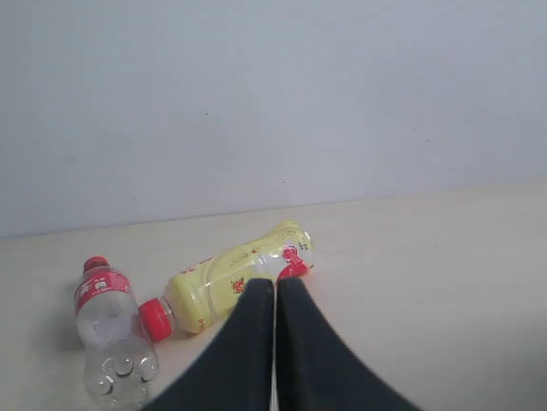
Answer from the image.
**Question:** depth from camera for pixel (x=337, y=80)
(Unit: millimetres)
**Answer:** 611

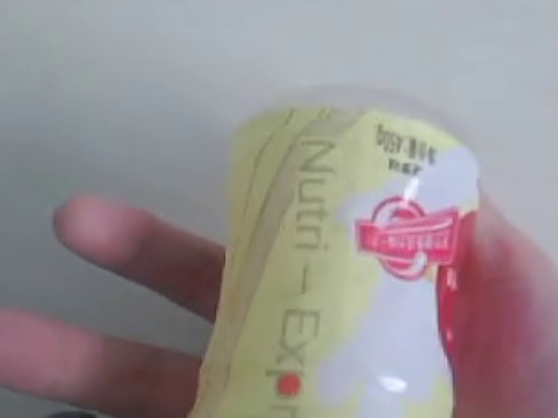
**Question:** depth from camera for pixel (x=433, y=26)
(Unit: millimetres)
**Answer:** 329

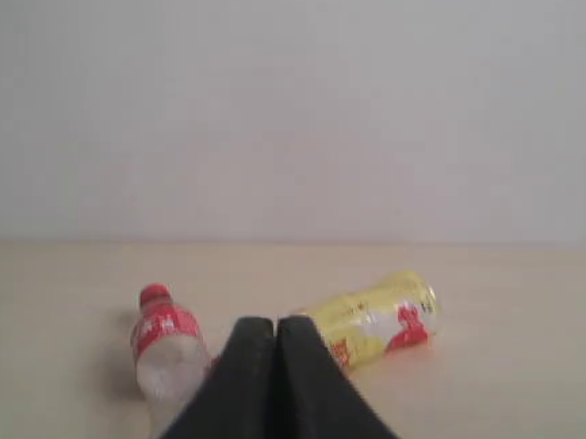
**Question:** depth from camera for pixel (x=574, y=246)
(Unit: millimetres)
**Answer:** 711

